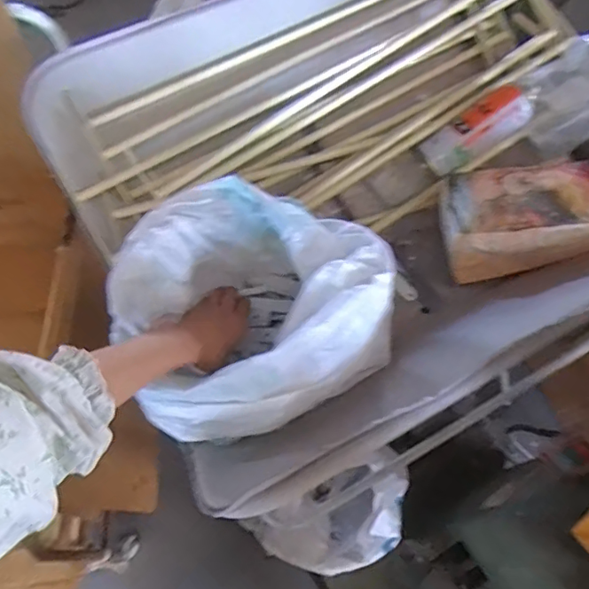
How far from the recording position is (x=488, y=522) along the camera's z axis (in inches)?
34.59

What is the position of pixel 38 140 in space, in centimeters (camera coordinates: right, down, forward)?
(-35.9, -21.6, 74.3)

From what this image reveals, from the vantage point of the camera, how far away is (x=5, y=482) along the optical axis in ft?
1.02

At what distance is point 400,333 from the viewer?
0.68 m

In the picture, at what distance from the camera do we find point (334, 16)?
2.719ft

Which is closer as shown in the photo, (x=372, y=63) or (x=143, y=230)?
(x=143, y=230)

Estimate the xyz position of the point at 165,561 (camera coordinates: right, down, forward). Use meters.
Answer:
(-0.306, 0.631, 1.255)

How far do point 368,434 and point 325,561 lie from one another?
69.6 centimetres

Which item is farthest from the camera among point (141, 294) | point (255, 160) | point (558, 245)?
point (255, 160)

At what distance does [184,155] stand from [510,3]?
0.58 m

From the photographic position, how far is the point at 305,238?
0.56 m

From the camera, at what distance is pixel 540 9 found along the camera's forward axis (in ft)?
2.80

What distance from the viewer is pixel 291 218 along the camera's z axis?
1.854ft

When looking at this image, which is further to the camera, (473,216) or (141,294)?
(473,216)

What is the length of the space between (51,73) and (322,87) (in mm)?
370

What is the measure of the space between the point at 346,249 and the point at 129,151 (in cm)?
35.9

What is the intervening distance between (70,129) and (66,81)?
0.06 m

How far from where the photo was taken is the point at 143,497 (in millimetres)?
1012

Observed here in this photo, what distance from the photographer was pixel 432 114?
0.80 m

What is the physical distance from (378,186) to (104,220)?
0.41 m

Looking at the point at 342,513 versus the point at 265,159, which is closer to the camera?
the point at 265,159

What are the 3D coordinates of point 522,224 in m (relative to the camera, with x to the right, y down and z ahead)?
(0.272, -0.083, 0.632)

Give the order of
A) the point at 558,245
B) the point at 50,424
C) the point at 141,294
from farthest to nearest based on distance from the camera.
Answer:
the point at 558,245 → the point at 141,294 → the point at 50,424
